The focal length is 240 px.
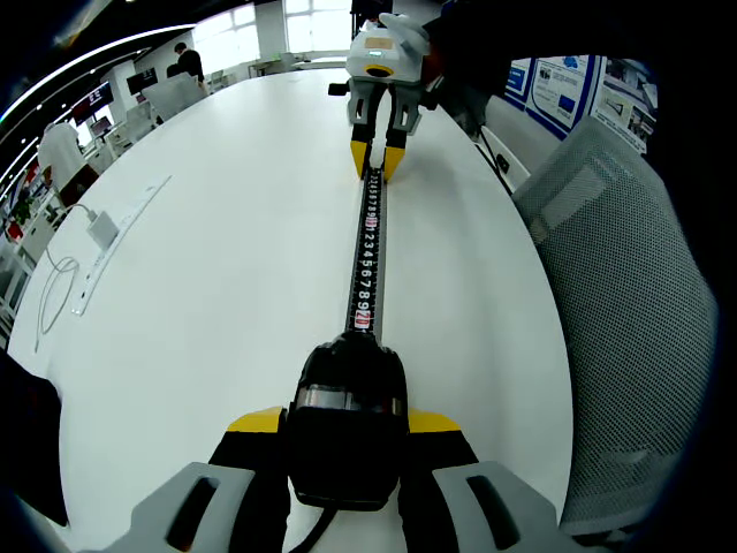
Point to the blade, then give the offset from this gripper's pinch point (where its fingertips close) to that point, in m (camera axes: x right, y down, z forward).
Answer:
(366, 259), offset (0.008, -0.085, 0.090)

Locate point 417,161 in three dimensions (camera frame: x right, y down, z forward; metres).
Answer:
(0.095, -0.191, 0.317)

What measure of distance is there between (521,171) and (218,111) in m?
0.94

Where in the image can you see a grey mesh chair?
(622, 300)

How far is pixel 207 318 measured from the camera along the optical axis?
0.601 ft

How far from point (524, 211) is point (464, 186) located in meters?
0.10

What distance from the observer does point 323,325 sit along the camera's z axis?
0.18 meters

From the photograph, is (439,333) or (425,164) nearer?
(439,333)

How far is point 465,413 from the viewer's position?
0.478ft

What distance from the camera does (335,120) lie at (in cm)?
41.5

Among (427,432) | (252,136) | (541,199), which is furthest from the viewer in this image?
(252,136)

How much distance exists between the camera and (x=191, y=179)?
0.31 metres

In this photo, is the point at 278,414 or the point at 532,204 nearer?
the point at 278,414

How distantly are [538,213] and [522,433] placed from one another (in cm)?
29.4

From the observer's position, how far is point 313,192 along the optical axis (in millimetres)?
269

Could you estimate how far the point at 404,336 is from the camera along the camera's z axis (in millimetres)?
178

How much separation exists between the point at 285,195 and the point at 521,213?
13.00 inches

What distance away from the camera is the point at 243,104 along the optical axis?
586 millimetres

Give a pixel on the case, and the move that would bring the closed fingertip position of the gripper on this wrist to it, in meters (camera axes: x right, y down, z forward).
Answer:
(347, 418), offset (-0.005, -0.015, -0.039)

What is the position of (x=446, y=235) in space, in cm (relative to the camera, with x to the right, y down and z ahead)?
(9.6, -5.7, 23.4)
